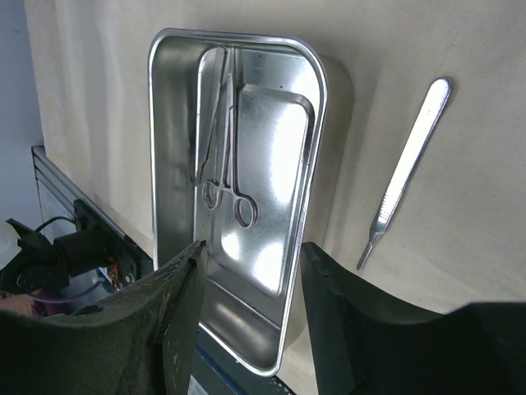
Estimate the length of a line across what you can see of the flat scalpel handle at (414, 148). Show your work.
Real size ≈ 10.1 cm
Edges: (375, 243), (445, 77)
Size in the image = √((445 − 375)² + (243 − 77)²) = 180 px
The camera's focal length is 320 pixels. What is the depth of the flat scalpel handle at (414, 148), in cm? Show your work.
Depth = focal length × real size / size in the image = 320 × 10.1 / 180 = 18.0 cm
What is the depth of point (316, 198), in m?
0.228
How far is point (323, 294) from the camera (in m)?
0.096
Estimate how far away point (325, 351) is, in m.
0.094
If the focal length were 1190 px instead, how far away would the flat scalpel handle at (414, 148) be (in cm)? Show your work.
Depth = focal length × real size / size in the image = 1190 × 10.1 / 180 = 66.8 cm
